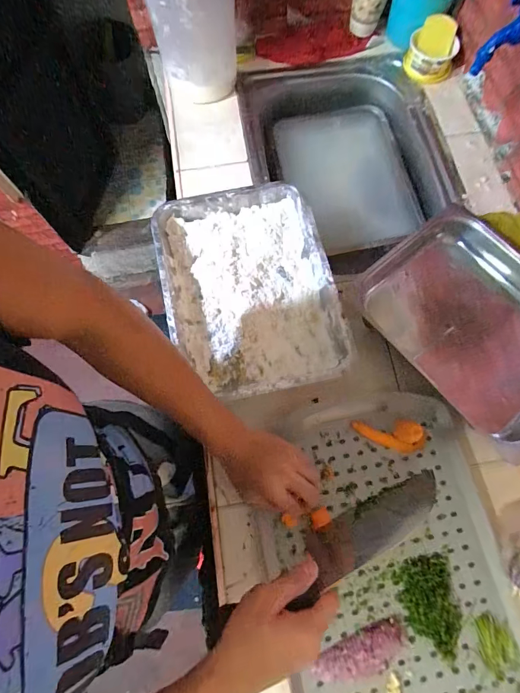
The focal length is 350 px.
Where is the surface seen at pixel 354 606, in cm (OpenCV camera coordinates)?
(12.1, 33.6, 45.2)

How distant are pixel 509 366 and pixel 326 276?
44.1 cm

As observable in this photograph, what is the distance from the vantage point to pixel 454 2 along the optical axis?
2.514 ft

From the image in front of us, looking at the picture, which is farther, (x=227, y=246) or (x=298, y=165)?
(x=298, y=165)

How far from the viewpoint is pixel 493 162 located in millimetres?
696

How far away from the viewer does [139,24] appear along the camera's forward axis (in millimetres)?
707

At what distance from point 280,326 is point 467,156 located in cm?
52.4

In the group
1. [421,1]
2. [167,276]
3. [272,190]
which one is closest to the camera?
[167,276]

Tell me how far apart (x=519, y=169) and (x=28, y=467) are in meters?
0.87

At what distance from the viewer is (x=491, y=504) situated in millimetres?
492

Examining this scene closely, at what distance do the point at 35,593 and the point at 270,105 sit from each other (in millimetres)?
927

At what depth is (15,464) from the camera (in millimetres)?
232

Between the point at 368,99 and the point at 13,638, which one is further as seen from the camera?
the point at 368,99

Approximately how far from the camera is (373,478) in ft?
1.65

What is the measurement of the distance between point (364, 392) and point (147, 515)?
1.123 ft

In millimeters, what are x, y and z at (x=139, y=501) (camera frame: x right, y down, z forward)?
(-136, 175, 395)

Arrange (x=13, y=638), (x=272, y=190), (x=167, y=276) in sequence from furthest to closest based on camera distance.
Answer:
(x=272, y=190), (x=167, y=276), (x=13, y=638)

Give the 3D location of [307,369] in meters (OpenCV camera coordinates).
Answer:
(0.076, 0.037, 0.559)

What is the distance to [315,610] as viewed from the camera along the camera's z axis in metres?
0.33

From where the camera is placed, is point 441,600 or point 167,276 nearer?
point 441,600

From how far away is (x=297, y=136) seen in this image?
2.741ft

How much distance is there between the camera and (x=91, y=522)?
266 mm

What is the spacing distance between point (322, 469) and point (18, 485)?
38.3 cm
